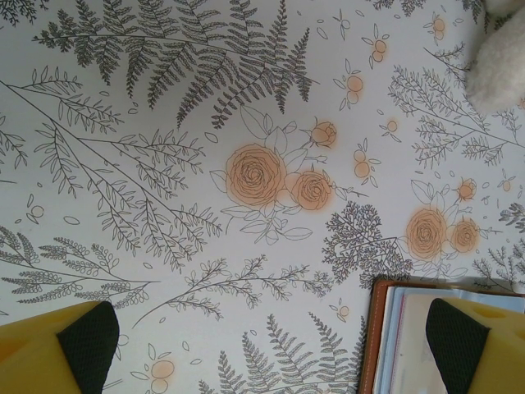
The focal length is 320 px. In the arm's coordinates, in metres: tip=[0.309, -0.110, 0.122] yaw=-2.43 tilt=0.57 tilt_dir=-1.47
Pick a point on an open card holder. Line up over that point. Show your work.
Open card holder: at (385, 345)
Spot straight below the gripper: (208, 255)
Gap right in the image ≈ 0.127 m
Gap up in the image ≈ -0.072 m
Image right, in the arm's axes = (cos(yaw), sin(yaw)) = (cos(-2.43), sin(-2.43)) = (-0.757, -0.653)
Image up, in the arm's axes = (-sin(yaw), cos(yaw)) = (0.653, -0.757)
Move = gap right × image right + gap up × image up = 0.127 × (-0.757, -0.653) + (-0.072) × (0.653, -0.757) = (-0.143, -0.028) m
Goal = tip + move = (0.309, -0.110) + (-0.143, -0.028) = (0.166, -0.138) m
Length of the move = √((-0.143)² + (-0.028)²) = 0.146 m
Lined up to begin with (within 0.02 m)? 0.146 ≥ 0.02, so no
